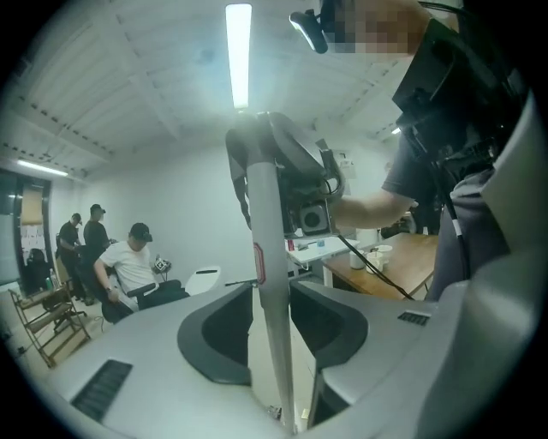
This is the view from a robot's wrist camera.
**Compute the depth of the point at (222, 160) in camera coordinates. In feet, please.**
6.5

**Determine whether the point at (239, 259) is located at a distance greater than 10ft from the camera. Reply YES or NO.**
NO

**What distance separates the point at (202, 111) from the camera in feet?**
5.2

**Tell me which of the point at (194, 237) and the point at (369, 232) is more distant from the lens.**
point at (369, 232)

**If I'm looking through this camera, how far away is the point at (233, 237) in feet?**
6.4

